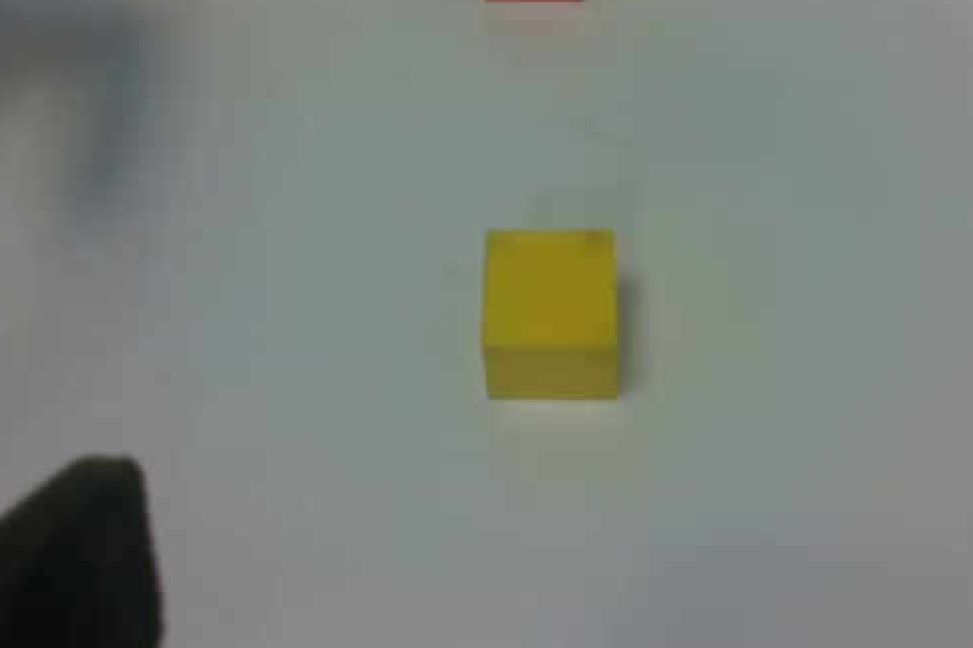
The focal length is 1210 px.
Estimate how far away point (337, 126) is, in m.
0.447
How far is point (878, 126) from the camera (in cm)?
43.9
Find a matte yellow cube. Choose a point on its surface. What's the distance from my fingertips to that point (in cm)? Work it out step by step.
Where the fingertips would meet: at (550, 498), depth: about 12.0 cm
Matte yellow cube: at (550, 295), depth: about 35.6 cm
Forward = object depth - fingertip depth = 35.6 - 12.0 = 23.6 cm
Right of the fingertips: about 0.5 cm
Down from the fingertips: about -0.1 cm
Total distance = sqrt(forward^2 + right^2 + down^2) = sqrt(23.6^2 + 0.5^2 + (-0.1)^2) = 23.6 cm
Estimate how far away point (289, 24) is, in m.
0.478
